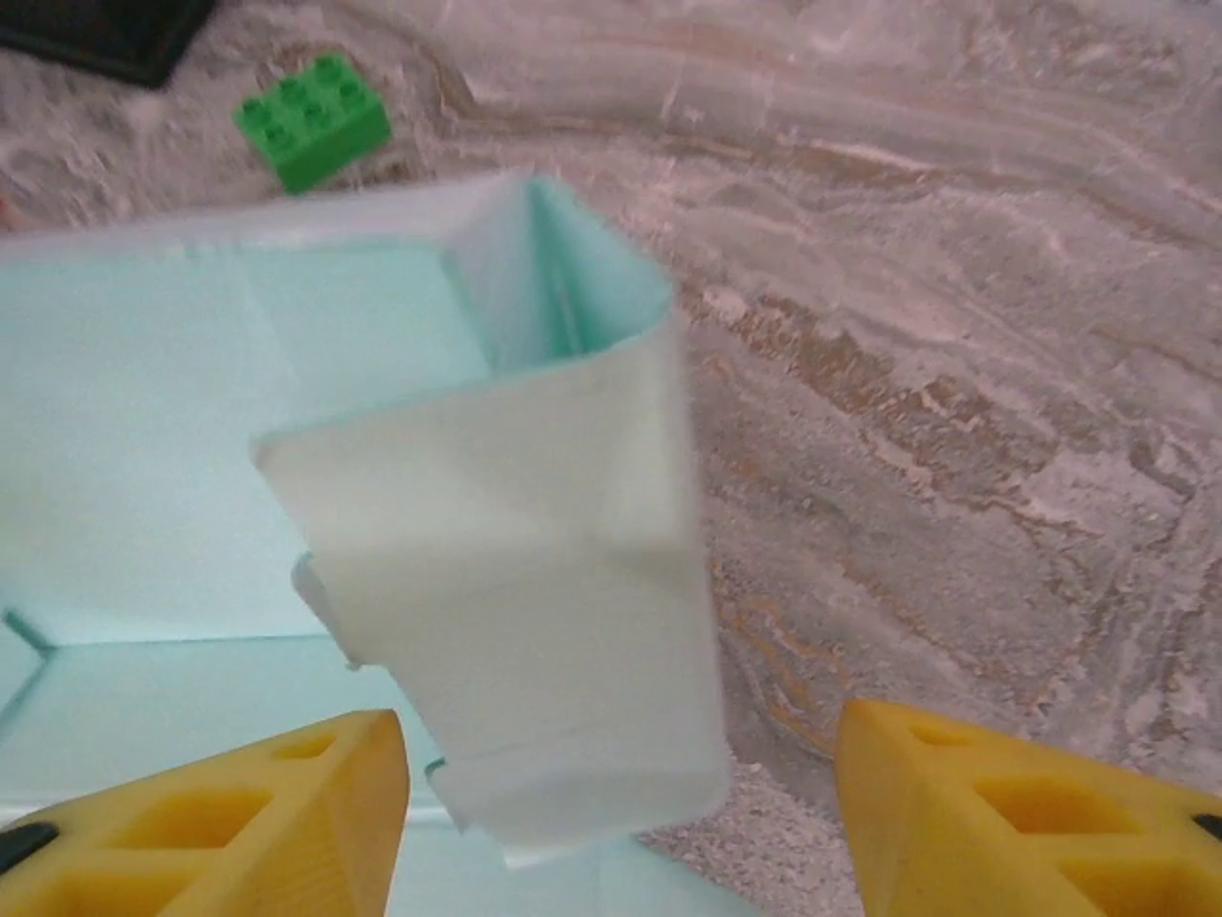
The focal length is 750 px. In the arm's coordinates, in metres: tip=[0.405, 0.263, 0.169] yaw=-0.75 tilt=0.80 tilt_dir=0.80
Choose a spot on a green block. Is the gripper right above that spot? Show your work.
Green block: pixel (316, 119)
Spot straight below the gripper: (616, 742)
Gap right in the image ≈ -0.107 m
Gap up in the image ≈ 0.219 m
Image right, in the arm's axes = (cos(yaw), sin(yaw)) = (cos(-0.75), sin(-0.75)) = (0.732, -0.682)
Image up, in the arm's axes = (-sin(yaw), cos(yaw)) = (0.682, 0.732)
Move = gap right · image right + gap up · image up = -0.107 · (0.732, -0.682) + 0.219 · (0.682, 0.732) = (0.071, 0.233) m
Target = tip + move = (0.405, 0.263) + (0.071, 0.233) = (0.476, 0.496) m
Length of the move = √(0.071² + 0.233²) = 0.244 m
Lined up (within 0.02 m)? 0.244 ≥ 0.02, so no
